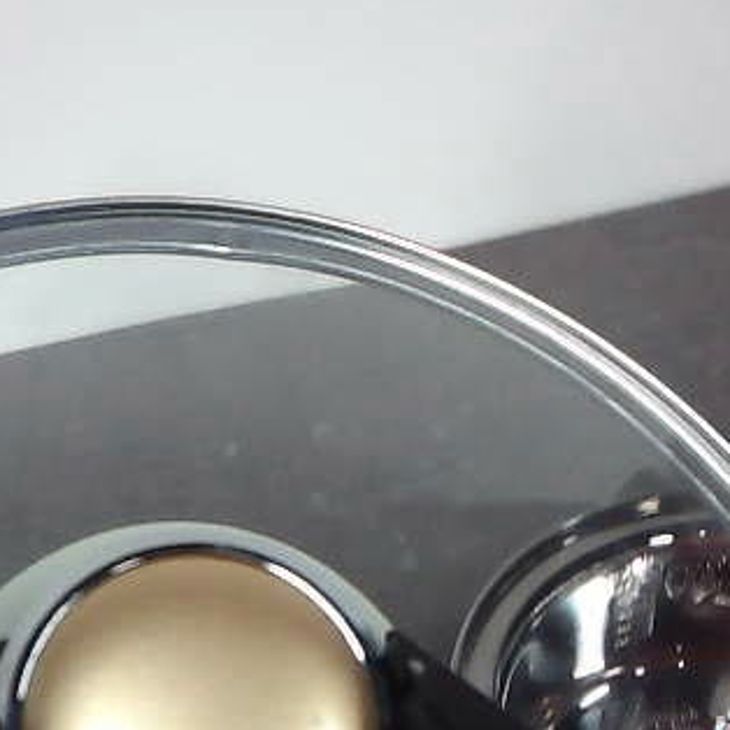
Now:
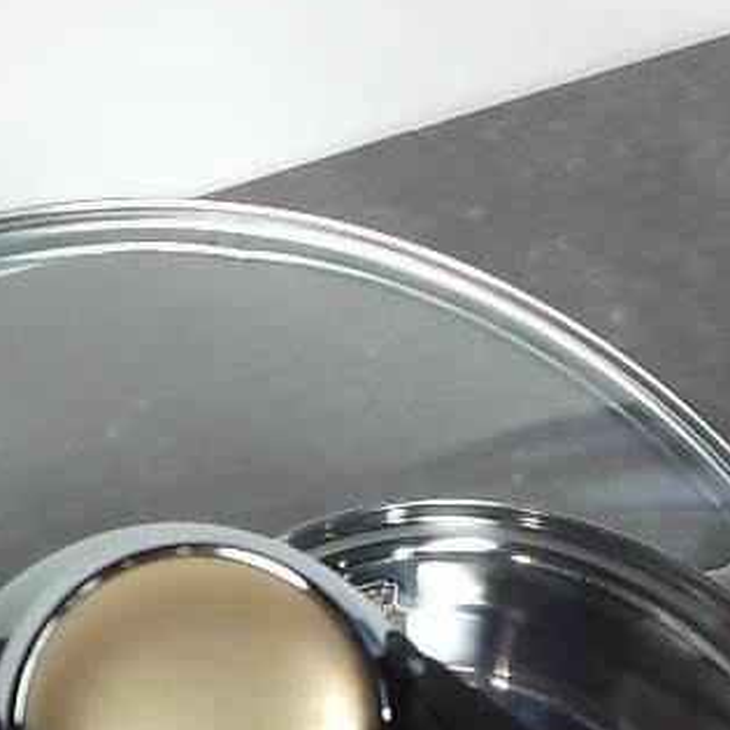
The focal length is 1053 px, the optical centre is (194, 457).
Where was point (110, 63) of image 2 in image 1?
[463, 86]
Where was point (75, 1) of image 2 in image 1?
[438, 29]
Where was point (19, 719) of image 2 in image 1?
moved
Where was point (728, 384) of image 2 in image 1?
out of view
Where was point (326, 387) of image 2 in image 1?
hidden
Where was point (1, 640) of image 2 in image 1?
on the gripper
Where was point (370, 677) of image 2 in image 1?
on the gripper
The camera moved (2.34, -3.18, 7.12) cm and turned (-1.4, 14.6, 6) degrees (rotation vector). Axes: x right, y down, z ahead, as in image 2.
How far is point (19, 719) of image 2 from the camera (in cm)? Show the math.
In image 1: it moved, so can't triangulate
Depth ~ 10.9 cm
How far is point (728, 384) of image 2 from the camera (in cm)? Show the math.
In image 1: out of view, so can't triangulate
Depth ~ 62.3 cm
